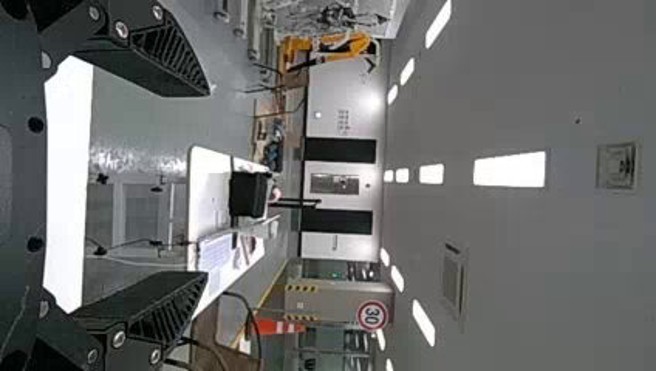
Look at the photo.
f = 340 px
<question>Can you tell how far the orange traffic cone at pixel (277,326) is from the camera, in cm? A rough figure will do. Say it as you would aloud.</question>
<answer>Four hundred seventy-one centimetres.</answer>
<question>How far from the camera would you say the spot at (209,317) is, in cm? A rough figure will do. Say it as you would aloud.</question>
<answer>Two hundred four centimetres.</answer>
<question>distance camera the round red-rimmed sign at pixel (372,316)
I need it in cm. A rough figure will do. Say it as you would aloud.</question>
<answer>Five hundred six centimetres.</answer>
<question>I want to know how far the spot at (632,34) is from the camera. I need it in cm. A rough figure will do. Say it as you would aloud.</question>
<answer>One hundred eighty-one centimetres.</answer>
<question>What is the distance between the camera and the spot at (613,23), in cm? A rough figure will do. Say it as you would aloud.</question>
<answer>One hundred ninety-three centimetres.</answer>
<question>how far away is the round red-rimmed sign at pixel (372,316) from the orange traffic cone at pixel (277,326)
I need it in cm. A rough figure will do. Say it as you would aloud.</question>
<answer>One hundred forty-two centimetres.</answer>
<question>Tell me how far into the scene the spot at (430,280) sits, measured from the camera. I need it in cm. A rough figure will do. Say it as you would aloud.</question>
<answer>Five hundred two centimetres.</answer>
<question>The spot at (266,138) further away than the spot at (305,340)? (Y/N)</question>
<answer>N.</answer>
